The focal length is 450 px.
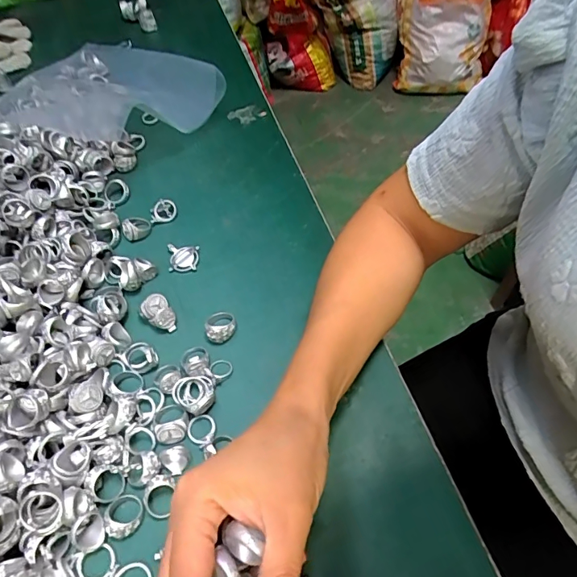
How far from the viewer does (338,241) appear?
36.5cm

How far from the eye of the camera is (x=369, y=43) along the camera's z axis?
5.656ft

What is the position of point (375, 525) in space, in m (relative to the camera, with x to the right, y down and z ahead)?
(0.056, 0.152, 0.289)

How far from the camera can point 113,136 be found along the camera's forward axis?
527 millimetres

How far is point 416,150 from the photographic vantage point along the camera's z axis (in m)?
0.344

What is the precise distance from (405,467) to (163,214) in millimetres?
320

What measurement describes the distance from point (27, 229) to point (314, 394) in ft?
1.042

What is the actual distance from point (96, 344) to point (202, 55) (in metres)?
0.557

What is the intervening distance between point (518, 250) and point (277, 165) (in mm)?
268

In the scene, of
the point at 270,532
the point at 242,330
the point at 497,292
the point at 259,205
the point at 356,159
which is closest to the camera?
the point at 270,532

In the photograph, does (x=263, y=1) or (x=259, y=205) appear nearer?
(x=259, y=205)

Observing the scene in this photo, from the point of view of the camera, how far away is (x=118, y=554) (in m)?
0.288

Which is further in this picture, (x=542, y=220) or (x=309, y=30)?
(x=309, y=30)

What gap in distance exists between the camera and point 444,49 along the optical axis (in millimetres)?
1706

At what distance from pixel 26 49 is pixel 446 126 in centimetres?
70.7

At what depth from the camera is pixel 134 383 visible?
36.2 centimetres

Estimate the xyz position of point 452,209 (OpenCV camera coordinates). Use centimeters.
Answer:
(11.8, -5.6, 32.4)

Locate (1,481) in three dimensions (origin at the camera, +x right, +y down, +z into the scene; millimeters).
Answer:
(-176, 118, 277)

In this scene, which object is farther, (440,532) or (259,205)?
(259,205)

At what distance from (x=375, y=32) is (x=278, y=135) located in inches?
58.01

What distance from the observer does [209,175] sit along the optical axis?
1.587 feet

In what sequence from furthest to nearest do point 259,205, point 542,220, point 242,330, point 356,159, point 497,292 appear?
point 356,159, point 497,292, point 259,205, point 242,330, point 542,220

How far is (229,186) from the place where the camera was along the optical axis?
0.478 metres
